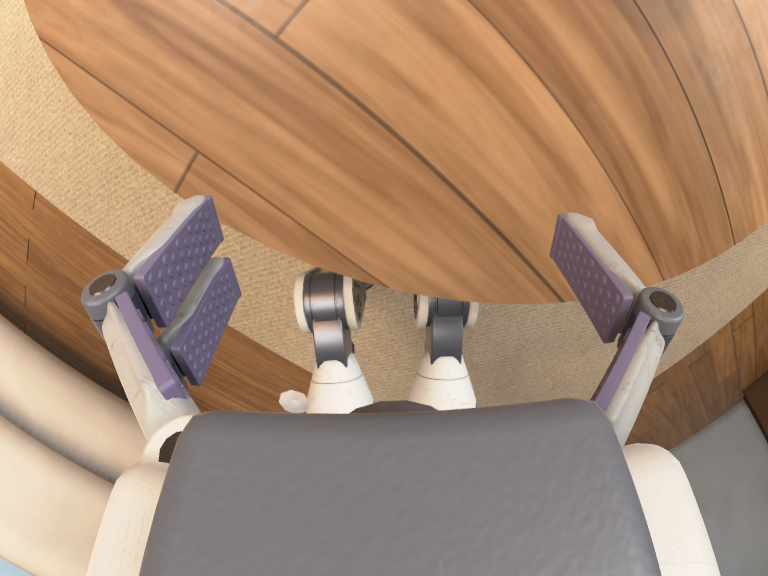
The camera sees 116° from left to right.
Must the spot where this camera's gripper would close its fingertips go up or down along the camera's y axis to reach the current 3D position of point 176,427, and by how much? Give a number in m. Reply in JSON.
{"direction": "down", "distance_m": 0.038}

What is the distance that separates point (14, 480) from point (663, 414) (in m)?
2.75

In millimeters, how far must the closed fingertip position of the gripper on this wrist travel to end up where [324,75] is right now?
249

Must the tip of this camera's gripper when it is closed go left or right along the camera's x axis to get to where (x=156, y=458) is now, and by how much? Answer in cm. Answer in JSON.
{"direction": "left", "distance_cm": 3.5}

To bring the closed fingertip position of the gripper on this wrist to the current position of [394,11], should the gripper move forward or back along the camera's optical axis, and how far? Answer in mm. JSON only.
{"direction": "forward", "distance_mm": 134}

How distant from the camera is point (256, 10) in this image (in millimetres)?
259

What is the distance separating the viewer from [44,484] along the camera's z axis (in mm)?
694

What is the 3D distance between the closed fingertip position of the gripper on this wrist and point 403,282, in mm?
316

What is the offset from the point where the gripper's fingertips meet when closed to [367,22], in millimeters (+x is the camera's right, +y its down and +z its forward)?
(-16, -211, 140)

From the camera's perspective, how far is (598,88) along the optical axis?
0.977ft

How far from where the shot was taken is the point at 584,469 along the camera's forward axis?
0.02m

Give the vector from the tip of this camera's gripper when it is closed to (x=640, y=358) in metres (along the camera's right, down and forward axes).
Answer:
(0.055, 0.033, -0.061)

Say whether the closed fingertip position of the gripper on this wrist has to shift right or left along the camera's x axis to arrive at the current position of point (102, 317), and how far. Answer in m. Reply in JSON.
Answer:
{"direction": "left", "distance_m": 0.072}

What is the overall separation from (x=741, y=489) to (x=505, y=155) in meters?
2.67

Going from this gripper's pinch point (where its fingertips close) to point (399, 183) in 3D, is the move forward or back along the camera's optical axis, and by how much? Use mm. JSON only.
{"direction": "forward", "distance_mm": 238}

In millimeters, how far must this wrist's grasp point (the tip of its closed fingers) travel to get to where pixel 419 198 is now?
261

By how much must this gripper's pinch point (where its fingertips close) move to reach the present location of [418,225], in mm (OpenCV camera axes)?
(35, -49, 268)

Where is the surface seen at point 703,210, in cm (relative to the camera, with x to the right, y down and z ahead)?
(42.5, -10.3, 37.3)

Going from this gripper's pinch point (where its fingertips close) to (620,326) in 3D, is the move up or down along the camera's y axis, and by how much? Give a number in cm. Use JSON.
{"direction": "down", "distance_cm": 2.9}

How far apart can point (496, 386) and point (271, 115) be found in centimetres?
120.7
